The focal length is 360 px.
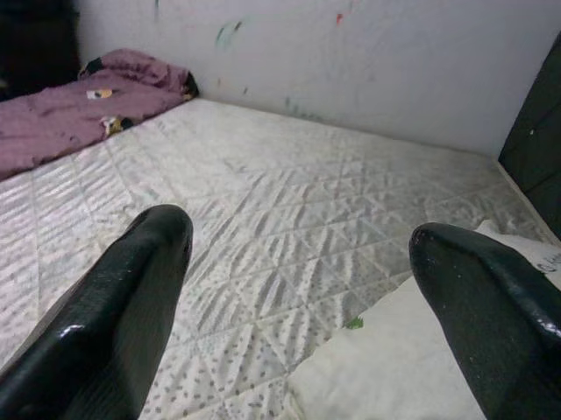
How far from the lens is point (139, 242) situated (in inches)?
2.93

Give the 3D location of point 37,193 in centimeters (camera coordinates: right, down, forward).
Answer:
(-54.0, -3.5, 78.1)

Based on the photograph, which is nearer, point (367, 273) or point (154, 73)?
point (367, 273)

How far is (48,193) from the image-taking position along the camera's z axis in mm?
786

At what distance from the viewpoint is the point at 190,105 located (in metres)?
1.423

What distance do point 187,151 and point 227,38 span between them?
0.614 m

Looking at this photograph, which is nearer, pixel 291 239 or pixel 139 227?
pixel 139 227

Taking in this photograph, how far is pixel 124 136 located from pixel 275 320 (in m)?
0.813

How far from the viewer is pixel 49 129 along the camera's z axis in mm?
1019

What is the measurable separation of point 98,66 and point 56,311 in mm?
1733

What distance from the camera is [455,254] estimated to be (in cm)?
8.1

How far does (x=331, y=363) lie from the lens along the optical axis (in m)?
0.397

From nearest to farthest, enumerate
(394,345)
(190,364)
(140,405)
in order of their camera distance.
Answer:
(140,405) < (394,345) < (190,364)

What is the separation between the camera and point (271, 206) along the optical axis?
0.853 meters

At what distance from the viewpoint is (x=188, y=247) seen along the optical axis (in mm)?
100

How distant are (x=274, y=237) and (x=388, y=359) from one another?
0.405 m

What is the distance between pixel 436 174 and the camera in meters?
1.139

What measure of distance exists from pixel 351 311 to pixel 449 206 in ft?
1.747

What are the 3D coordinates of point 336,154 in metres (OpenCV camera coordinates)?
(0.178, -0.182, 1.179)

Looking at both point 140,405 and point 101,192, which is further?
point 101,192

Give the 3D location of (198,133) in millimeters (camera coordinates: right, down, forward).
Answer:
(-280, -254, 1188)

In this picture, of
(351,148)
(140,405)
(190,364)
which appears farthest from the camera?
(351,148)

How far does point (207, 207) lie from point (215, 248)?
0.148 metres
